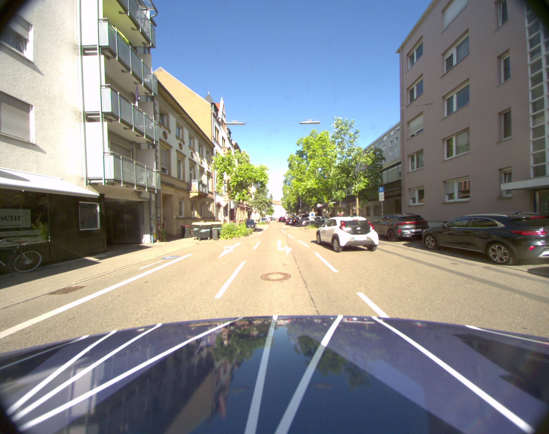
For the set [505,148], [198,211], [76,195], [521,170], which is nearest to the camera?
[76,195]

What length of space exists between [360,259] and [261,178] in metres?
10.9

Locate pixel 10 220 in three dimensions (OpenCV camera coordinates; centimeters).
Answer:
(-819, 4, 595)

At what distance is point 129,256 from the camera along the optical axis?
916 centimetres

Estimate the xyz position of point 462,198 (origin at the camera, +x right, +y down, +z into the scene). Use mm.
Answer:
(12898, -1388, 13291)

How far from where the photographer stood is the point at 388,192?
18755 mm

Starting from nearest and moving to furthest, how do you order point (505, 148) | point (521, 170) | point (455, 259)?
point (455, 259) < point (521, 170) < point (505, 148)

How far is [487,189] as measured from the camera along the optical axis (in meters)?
10.0

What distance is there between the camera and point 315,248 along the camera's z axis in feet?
32.3

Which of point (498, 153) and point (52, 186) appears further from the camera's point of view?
point (498, 153)

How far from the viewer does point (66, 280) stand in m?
5.80

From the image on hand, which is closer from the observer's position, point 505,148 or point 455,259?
point 455,259

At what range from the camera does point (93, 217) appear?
8.76 metres

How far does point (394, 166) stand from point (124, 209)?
25.0m

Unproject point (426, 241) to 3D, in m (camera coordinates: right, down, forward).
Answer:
(6.81, 1.02, 8.72)

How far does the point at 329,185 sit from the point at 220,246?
16020 mm

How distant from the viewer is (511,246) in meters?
5.34

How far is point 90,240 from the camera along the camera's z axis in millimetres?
8488

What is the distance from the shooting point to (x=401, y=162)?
16719mm

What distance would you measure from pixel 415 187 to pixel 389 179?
7.74 meters

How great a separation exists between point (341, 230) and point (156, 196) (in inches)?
476

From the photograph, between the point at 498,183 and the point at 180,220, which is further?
the point at 180,220

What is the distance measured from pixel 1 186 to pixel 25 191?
0.39 m
